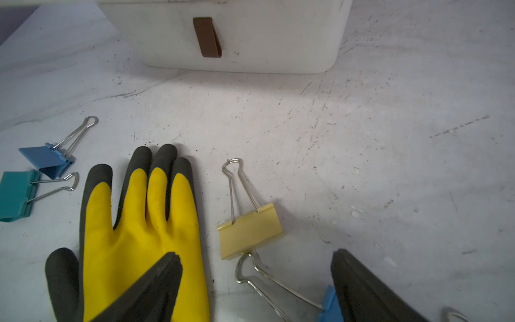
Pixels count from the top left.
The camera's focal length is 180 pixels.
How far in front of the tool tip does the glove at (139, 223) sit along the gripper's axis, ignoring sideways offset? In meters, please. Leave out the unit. 0.05
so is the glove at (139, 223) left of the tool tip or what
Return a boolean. true
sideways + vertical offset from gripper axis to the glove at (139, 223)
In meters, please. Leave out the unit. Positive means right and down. [-0.10, 0.03]
